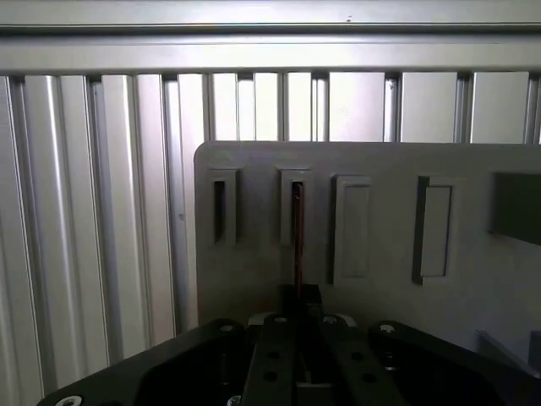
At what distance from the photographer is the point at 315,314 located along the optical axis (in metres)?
0.13

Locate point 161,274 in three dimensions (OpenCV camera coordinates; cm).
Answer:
(-6.2, 3.8, 18.8)

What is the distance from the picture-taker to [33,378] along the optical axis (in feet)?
0.64

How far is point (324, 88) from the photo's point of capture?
0.589ft

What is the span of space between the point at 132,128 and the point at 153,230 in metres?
0.06

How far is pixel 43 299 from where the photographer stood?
0.19m

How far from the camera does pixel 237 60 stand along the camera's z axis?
0.573ft

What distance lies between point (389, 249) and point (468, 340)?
0.241 feet

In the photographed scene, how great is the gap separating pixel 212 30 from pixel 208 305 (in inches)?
5.79

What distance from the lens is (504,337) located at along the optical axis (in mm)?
191

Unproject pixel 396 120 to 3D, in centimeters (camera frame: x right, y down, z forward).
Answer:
(6.9, -4.7, 18.2)

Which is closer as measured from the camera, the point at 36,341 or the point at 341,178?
the point at 341,178

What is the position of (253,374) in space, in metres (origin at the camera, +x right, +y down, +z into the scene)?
(-0.005, 0.043, 0.085)

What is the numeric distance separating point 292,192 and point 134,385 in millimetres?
111

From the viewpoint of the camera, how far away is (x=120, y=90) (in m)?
0.17

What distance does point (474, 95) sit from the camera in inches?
7.06

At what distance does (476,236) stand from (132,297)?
195mm

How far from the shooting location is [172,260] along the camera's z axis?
187mm

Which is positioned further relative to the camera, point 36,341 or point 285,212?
point 36,341

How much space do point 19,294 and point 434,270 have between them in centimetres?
23.0
